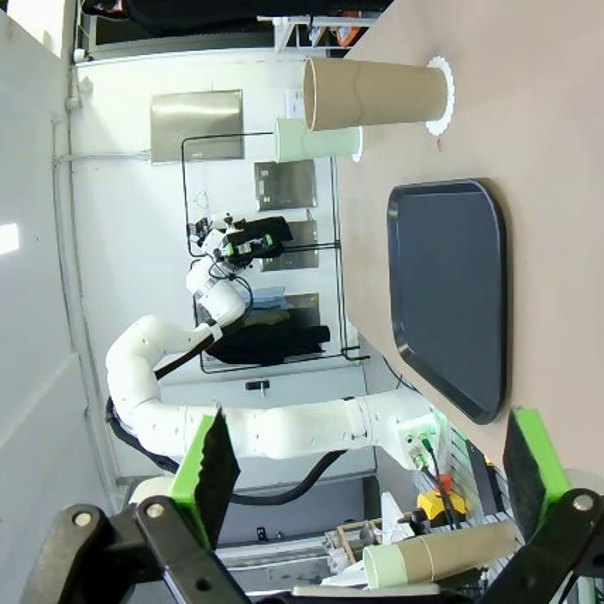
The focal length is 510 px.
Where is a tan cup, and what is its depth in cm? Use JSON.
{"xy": [347, 92], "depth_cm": 53.0}
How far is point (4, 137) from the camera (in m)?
2.602
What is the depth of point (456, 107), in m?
0.544
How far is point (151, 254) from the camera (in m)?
4.026
